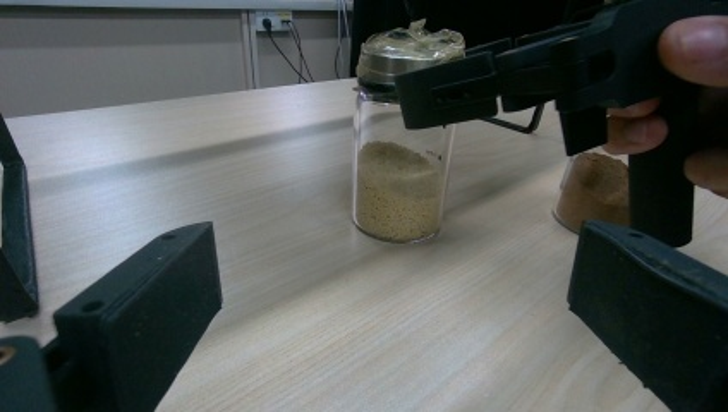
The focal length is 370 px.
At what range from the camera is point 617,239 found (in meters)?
0.072

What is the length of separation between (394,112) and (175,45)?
1551 mm

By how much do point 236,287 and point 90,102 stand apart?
1539 mm

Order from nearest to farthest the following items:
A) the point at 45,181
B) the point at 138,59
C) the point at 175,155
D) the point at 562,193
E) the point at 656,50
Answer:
the point at 656,50
the point at 562,193
the point at 45,181
the point at 175,155
the point at 138,59

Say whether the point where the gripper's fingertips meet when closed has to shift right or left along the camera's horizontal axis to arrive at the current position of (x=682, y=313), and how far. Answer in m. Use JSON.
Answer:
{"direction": "right", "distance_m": 0.041}

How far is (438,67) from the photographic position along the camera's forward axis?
0.137 metres

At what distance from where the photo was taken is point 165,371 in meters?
0.063

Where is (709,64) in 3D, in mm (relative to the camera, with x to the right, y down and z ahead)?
(95, -39, 102)

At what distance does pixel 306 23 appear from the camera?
1701 millimetres

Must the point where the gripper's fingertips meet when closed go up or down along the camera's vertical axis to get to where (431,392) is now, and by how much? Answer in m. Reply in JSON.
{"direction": "down", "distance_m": 0.064}

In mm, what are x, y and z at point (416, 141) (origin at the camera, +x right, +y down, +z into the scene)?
(28, -34, 197)

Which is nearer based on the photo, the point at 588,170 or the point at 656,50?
the point at 656,50

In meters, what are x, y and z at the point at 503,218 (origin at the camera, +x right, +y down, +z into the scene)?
(0.097, 0.009, 0.259)

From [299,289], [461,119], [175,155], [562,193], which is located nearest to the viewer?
[461,119]

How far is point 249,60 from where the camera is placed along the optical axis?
160.0cm

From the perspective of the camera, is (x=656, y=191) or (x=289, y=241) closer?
(x=656, y=191)

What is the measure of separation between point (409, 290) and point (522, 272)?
0.224 feet

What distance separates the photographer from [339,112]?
468 mm

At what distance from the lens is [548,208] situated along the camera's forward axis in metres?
0.275

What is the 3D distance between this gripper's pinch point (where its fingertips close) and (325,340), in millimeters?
75

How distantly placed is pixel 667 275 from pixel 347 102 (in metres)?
0.479

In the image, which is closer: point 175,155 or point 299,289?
point 299,289

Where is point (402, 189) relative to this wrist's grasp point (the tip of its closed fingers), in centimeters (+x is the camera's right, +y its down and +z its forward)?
(1.2, -1.7, 9.7)

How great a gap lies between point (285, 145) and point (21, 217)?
20.2 centimetres

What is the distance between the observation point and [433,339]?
0.542ft

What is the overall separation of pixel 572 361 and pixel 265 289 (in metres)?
0.144

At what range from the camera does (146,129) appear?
38.4 cm
